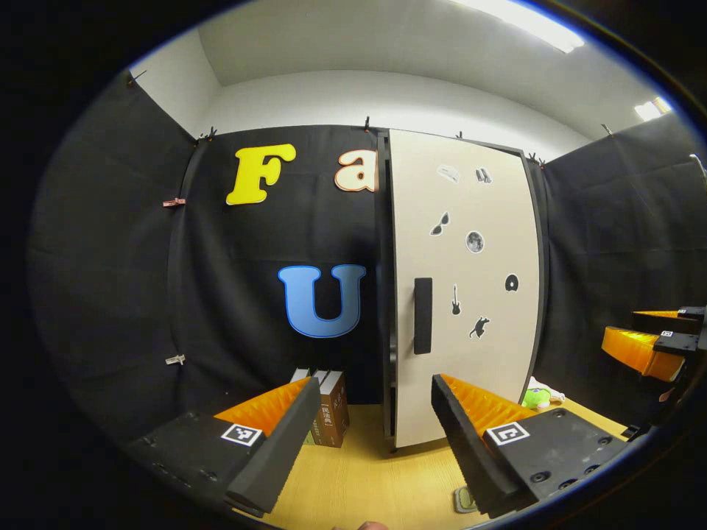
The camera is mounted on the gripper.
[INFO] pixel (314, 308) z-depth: 86cm
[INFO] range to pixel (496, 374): 40cm
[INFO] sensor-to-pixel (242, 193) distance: 84cm
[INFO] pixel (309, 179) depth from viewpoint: 89cm
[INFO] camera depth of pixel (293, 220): 87cm
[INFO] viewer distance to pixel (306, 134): 90cm
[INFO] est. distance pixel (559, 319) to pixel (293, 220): 132cm
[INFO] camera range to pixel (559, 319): 79cm
